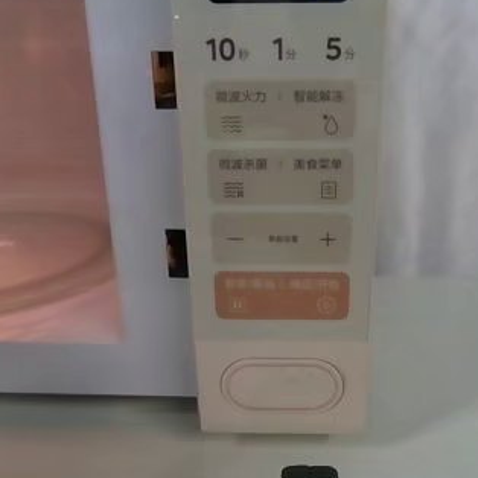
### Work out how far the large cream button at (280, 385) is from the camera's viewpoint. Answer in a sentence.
From the viewpoint of this photo, the large cream button at (280, 385) is 28.1 cm away.

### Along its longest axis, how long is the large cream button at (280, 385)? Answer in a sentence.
The maximum extent of the large cream button at (280, 385) is roughly 5.7 cm.

